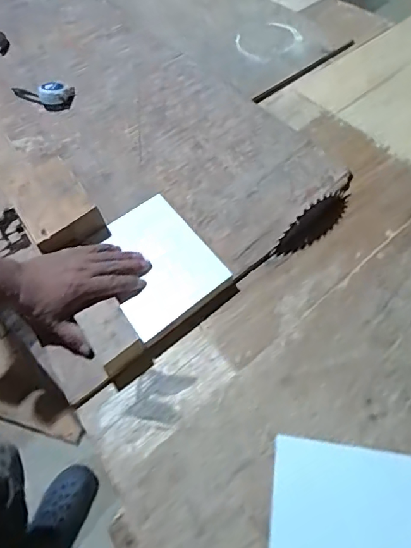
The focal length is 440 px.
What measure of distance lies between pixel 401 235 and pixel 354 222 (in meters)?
0.066

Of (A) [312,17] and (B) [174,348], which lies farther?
(A) [312,17]

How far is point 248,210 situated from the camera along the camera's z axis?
0.655 m

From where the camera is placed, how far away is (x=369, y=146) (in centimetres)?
69.7

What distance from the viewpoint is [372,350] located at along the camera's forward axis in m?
0.548

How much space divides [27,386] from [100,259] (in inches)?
41.23

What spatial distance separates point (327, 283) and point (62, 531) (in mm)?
1032

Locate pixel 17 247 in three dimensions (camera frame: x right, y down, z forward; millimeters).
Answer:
(-279, -52, 681)

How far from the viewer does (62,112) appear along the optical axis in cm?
82.8

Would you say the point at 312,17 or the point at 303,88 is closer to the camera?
the point at 303,88

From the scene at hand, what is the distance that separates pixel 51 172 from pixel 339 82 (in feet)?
1.827

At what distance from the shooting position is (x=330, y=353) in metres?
0.552

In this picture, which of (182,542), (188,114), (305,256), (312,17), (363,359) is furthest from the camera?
(312,17)

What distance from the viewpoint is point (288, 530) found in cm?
47.4

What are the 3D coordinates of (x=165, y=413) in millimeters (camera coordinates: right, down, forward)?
(-42, 139, 548)

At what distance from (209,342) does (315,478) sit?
0.175 meters

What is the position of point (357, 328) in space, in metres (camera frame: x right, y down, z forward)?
(0.186, 0.055, 0.562)

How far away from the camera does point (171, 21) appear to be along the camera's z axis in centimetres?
95.3

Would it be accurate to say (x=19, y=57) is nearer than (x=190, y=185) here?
No

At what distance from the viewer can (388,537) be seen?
45.4cm

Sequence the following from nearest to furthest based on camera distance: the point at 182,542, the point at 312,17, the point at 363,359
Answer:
the point at 182,542 → the point at 363,359 → the point at 312,17

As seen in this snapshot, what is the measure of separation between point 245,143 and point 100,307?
357 millimetres

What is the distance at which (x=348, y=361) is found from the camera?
0.546m
